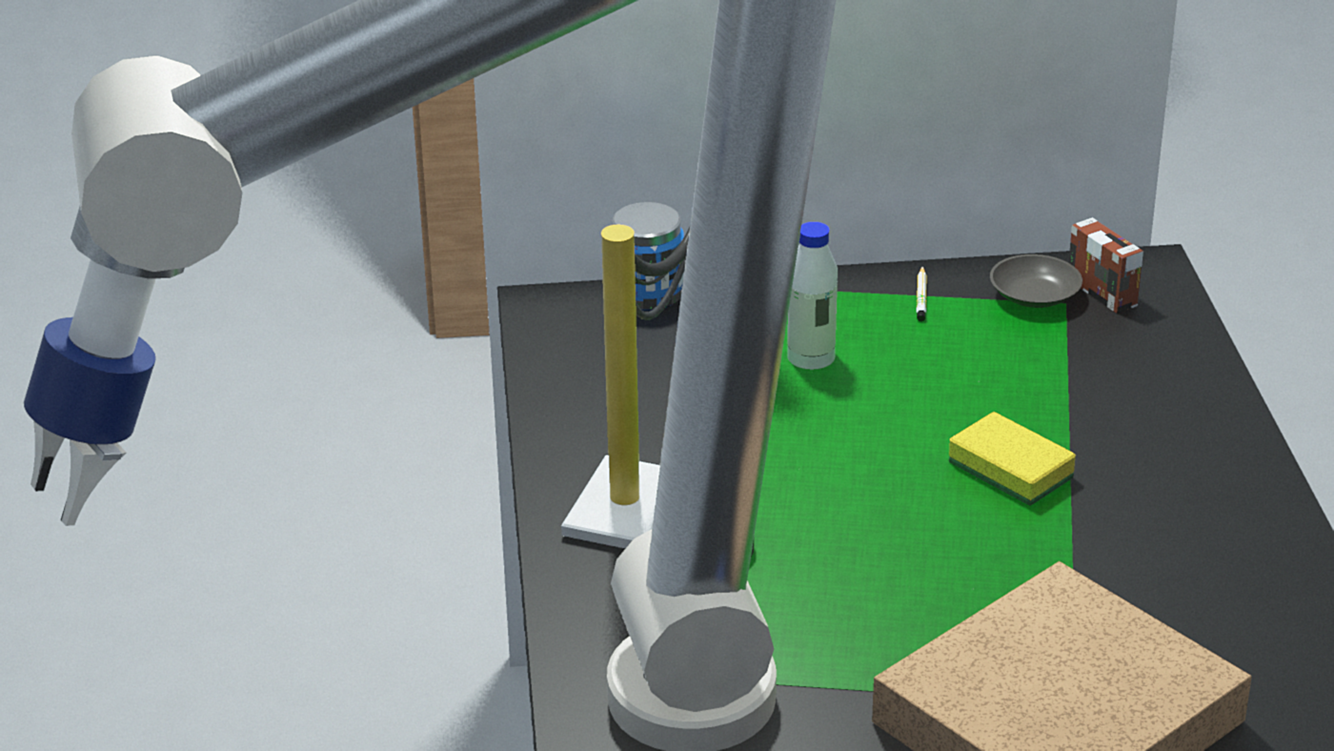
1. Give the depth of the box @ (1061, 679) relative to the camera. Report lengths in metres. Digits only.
2.06
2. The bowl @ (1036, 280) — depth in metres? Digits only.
2.67
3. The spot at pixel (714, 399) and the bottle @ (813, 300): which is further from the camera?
bottle @ (813, 300)
